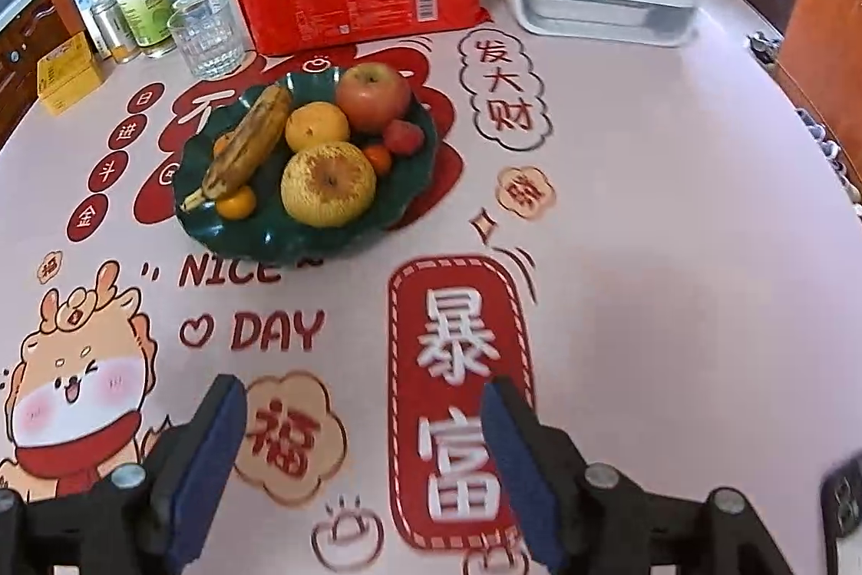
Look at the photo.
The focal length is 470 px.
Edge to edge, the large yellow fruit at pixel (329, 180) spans 7.2 cm.
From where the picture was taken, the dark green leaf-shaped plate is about 37.9 cm away.
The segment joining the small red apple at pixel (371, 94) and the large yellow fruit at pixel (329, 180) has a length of 10.0 cm.
